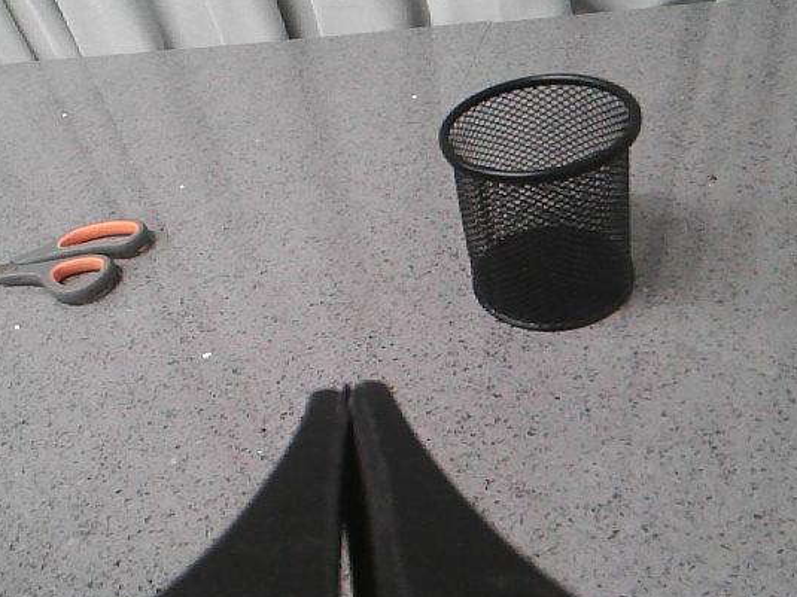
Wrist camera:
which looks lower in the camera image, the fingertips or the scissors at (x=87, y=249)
the fingertips
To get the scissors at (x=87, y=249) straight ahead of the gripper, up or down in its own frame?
down
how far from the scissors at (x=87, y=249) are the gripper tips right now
around 43.1 centimeters
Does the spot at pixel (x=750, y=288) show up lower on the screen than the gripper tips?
no
